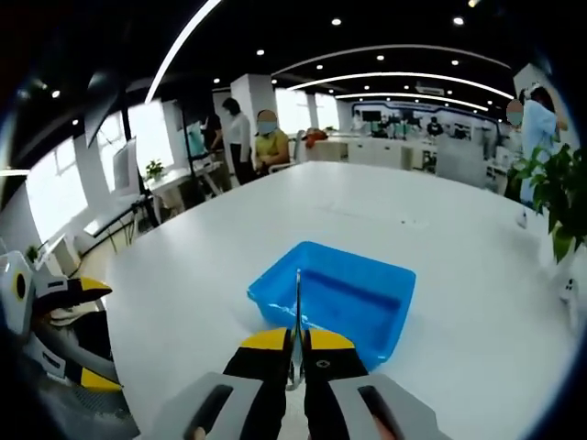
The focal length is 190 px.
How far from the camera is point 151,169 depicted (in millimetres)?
2211

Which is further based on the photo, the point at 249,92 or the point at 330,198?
the point at 249,92

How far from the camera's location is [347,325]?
20.8 cm

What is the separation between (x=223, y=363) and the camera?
17.8 cm

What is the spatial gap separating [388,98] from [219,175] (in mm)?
5430

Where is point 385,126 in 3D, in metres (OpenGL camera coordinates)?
(2.534, 3.059, -4.432)

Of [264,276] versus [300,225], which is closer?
[264,276]

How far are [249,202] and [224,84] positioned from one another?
4527 millimetres

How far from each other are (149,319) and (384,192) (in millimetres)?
672

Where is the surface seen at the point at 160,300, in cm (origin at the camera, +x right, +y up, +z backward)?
(-24.1, -11.8, -27.0)

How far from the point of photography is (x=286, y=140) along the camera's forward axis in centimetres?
189.2

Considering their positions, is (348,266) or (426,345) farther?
(348,266)

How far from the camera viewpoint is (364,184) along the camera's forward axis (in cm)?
64.2

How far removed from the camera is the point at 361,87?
4.431 metres

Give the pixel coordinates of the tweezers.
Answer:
(298, 303)

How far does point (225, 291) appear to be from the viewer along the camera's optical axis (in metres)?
0.282

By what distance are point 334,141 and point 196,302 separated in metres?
3.005

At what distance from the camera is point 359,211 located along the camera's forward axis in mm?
465
